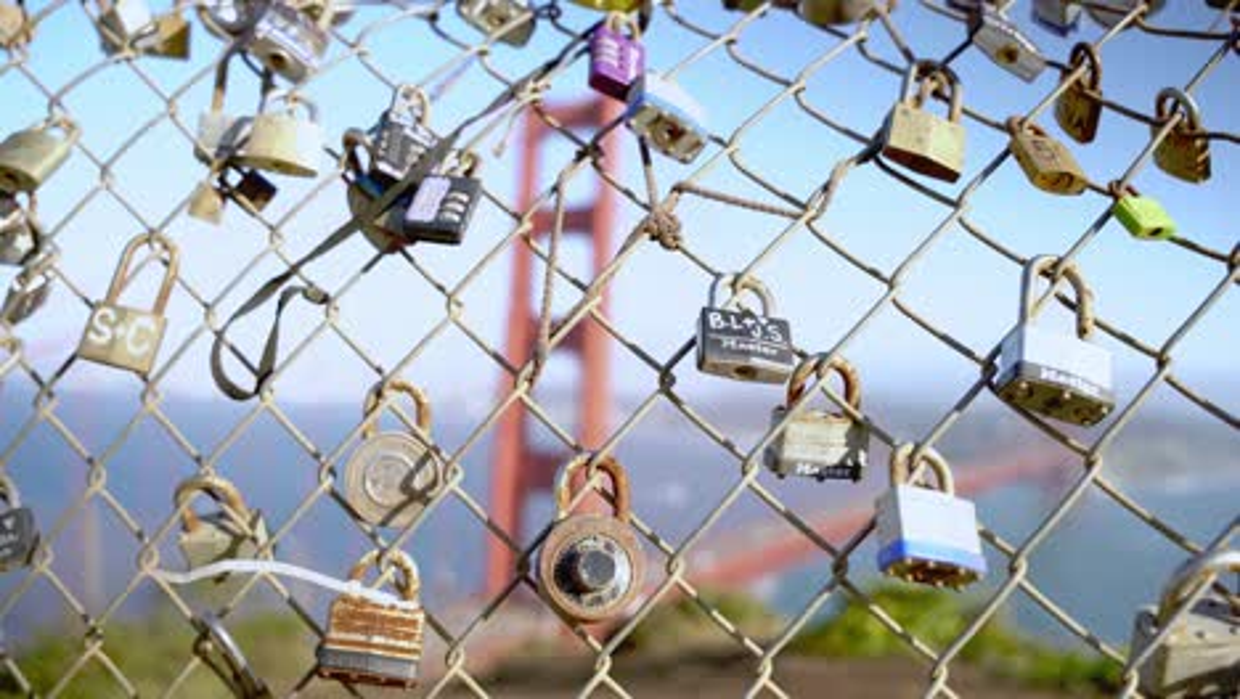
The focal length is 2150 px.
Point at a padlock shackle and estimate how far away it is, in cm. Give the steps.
Position in the image: (1071, 279)
Edges: (1026, 268), (1092, 319)
Span in pixels = sqrt((1092 - 1026)^2 + (319 - 268)^2) = 83 px
Actual span: about 3.7 cm
Depth = focal length * actual span / span in pixels = 2150 * 3.7 / 83 = 95.8 cm
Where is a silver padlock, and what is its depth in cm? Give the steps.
Position in the image: (1055, 358)
Edges: (1037, 258), (1069, 422)
Span in pixels = sqrt((1069 - 1037)^2 + (422 - 258)^2) = 167 px
Actual span: about 7.3 cm
Depth = focal length * actual span / span in pixels = 2150 * 7.3 / 167 = 94.0 cm
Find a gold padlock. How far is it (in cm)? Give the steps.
Position in the image: (125, 321)
Edges: (109, 364), (162, 236)
Span in pixels = sqrt((162 - 109)^2 + (364 - 236)^2) = 139 px
Actual span: about 7.3 cm
Depth = focal length * actual span / span in pixels = 2150 * 7.3 / 139 = 112.9 cm
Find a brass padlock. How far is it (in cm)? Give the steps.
Position in the image: (592, 552)
Edges: (589, 620), (592, 456)
Span in pixels = sqrt((592 - 589)^2 + (620 - 456)^2) = 164 px
Actual span: about 7.4 cm
Depth = focal length * actual span / span in pixels = 2150 * 7.4 / 164 = 97.0 cm
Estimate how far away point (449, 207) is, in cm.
106.6
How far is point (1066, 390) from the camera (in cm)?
92.8
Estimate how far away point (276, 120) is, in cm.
115.8
